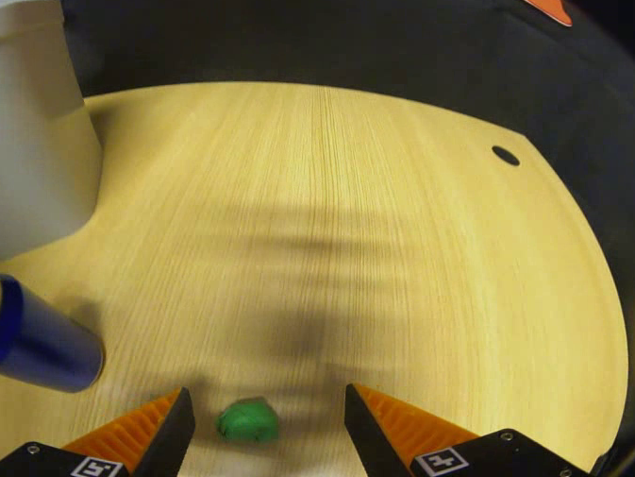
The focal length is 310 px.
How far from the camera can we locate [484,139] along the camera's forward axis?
437mm

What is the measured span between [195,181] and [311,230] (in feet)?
0.426

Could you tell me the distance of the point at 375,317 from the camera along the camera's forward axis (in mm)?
213

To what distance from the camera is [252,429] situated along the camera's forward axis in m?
0.142

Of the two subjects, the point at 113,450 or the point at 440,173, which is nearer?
the point at 113,450

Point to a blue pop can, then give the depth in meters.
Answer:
[25,338], 0.086 meters

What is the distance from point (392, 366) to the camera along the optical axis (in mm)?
191

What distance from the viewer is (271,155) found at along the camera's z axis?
0.318 meters

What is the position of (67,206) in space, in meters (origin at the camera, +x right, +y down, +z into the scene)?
(-0.226, -0.041, 0.209)

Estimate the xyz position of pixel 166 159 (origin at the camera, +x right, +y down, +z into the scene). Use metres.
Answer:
(-0.164, -0.106, 0.301)

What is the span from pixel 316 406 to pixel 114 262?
204 millimetres

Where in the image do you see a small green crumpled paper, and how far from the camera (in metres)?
(248, 420), 0.143 metres

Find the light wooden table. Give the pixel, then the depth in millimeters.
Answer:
(312,229), 257 millimeters

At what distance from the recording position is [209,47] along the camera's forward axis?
38.5cm

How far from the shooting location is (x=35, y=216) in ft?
0.608

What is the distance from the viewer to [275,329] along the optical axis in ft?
0.648

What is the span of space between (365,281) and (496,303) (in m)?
0.130

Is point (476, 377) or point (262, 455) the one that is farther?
point (476, 377)

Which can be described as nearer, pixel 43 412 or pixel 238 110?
pixel 43 412

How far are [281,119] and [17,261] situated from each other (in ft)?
1.218
